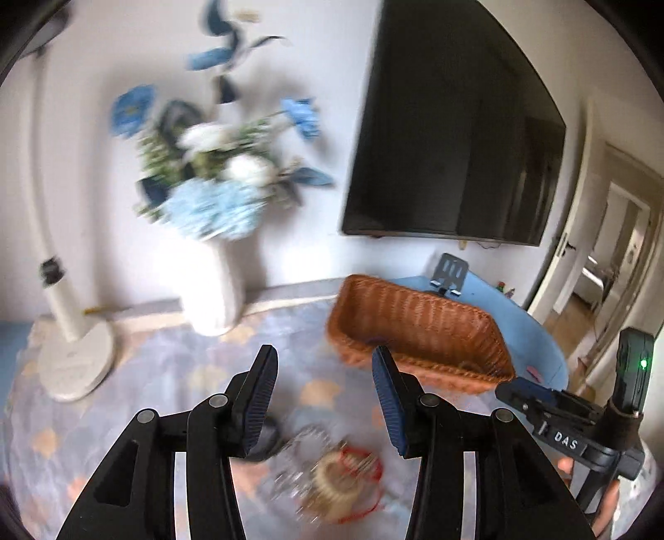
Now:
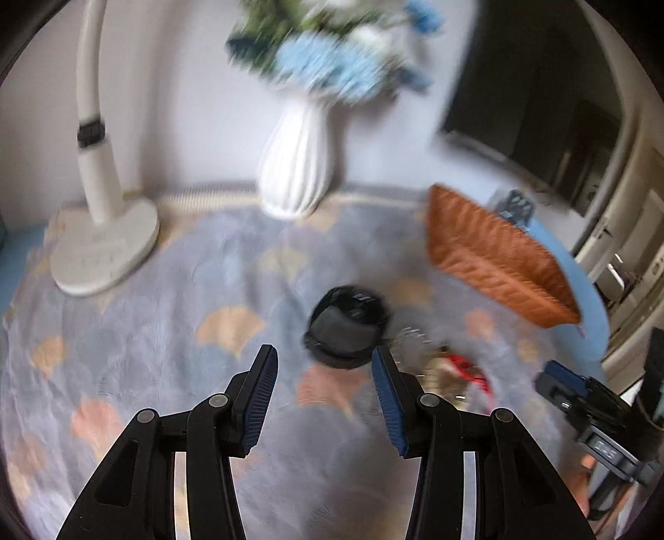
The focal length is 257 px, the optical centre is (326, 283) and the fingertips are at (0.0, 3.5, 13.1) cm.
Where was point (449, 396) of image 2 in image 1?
[341, 484]
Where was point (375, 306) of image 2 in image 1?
[270, 416]
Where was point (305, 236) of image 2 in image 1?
[225, 351]
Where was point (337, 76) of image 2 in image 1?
[217, 221]
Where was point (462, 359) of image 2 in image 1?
[361, 451]
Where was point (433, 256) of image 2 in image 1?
[343, 353]
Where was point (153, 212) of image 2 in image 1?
[108, 334]
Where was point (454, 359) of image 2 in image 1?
[351, 452]
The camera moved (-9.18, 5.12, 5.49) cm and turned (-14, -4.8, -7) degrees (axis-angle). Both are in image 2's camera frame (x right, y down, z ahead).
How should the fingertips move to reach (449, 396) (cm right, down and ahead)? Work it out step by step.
Same point in image 1: (341, 484)
Lens distortion: too large to triangulate
Depth by eye ≈ 18.9 cm
Right of the camera ≈ 10.7 cm
Down from the camera ≈ 9.7 cm
From the fingertips = (right, down, depth) − fingertips = (10.7, 9.7, 18.9) − (0.0, 3.5, 13.1) = (10.7, 6.2, 5.8) cm
If I closed now, would that point be between the fingertips? no
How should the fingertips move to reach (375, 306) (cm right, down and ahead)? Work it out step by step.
Same point in image 1: (270, 416)
Lens distortion: too large to triangulate
Depth by eye ≈ 20.1 cm
Right of the camera = (x − centre x) × depth ÷ focal length = (375 − 326) × 20.1 ÷ 257 = 3.8 cm
Down from the camera = (y − centre y) × depth ÷ focal length = (306 − 283) × 20.1 ÷ 257 = 1.8 cm
From the fingertips = (right, down, depth) − fingertips = (3.8, 1.8, 20.1) − (0.0, 3.5, 13.1) = (3.8, -1.7, 7.0) cm
If I closed now, would that point be between the fingertips? no
